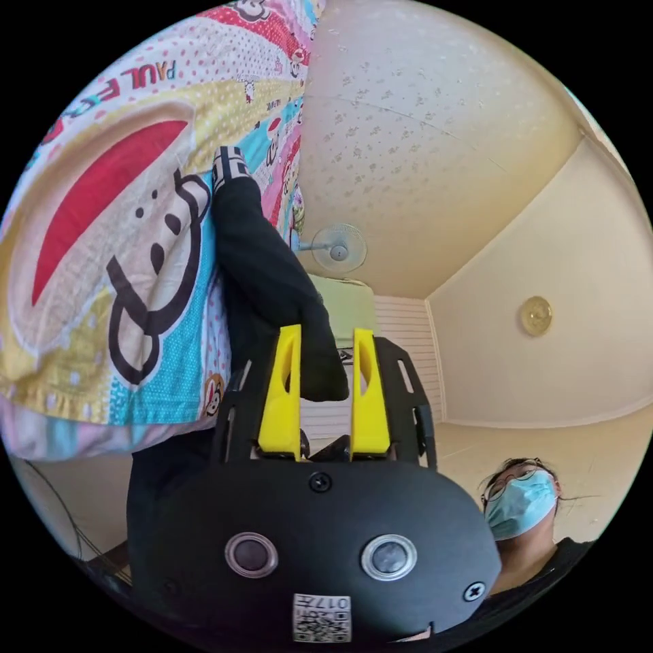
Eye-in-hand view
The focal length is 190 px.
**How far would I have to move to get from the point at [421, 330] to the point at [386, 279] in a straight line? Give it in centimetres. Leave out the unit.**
115.9

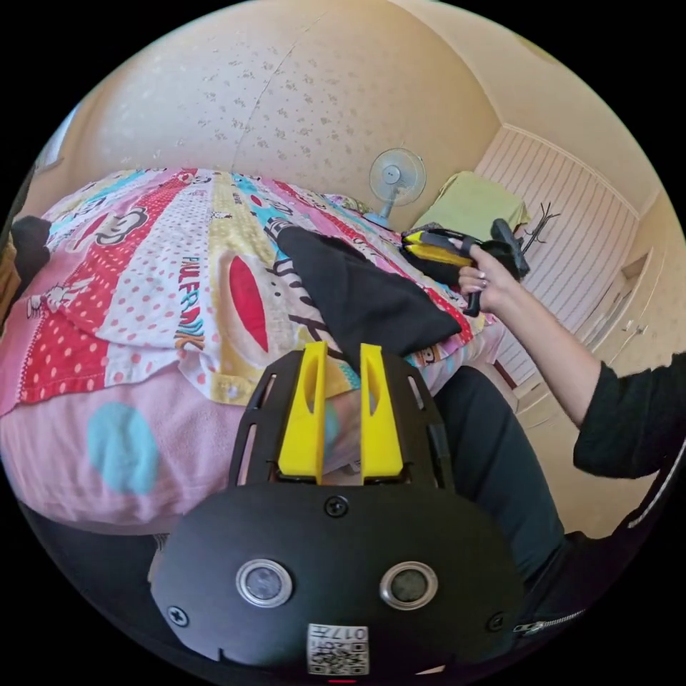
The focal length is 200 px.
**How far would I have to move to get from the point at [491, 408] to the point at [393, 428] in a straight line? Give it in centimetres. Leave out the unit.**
33.6

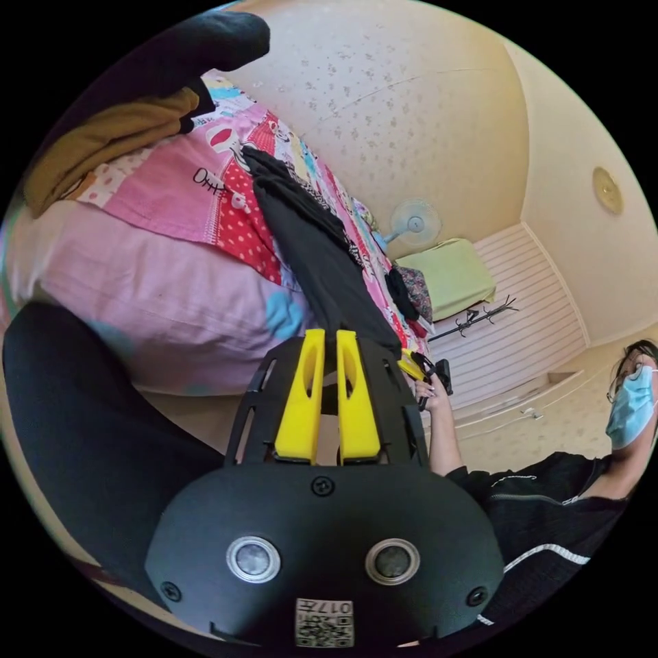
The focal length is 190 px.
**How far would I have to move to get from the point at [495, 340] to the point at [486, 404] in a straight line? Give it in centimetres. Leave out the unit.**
89.4

